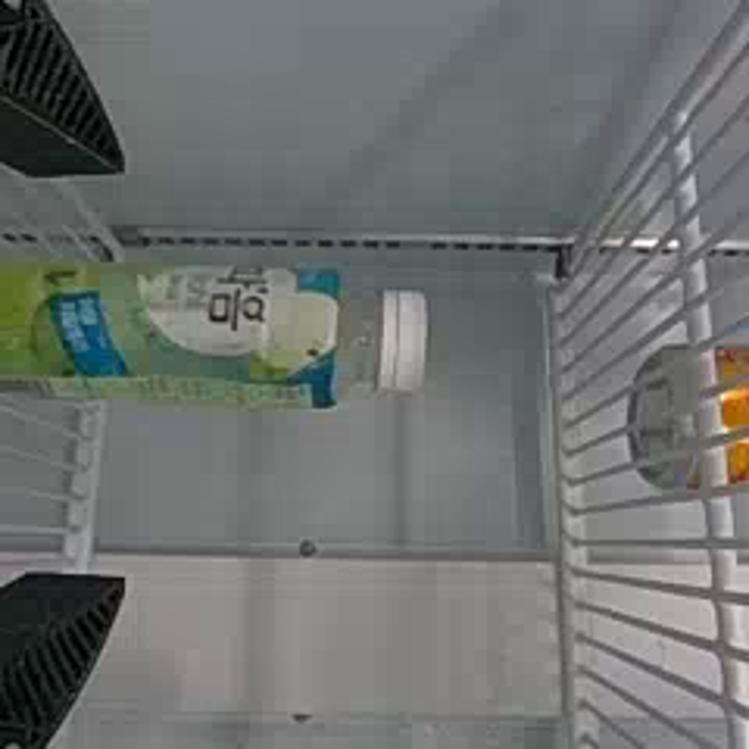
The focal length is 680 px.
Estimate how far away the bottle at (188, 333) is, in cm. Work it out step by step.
Physical size ≈ 5.2 cm
Edge pixels: (186, 402), (190, 268)
Size in pixels = √((190 - 186)² + (402 - 268)²) = 134 px
Distance from the camera = focal length · physical size / size in pixels = 680 · 5.2 / 134 = 26.4 cm
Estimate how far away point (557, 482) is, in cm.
39.9
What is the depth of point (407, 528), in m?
0.418
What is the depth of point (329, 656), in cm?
37.9
